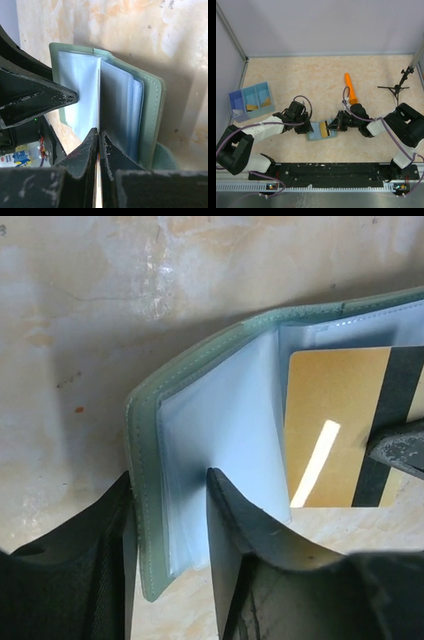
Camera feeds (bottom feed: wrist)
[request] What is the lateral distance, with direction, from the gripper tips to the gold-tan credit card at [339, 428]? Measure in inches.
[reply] right 2.7 inches
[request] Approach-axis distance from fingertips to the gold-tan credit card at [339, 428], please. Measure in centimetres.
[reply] 2.1 centimetres
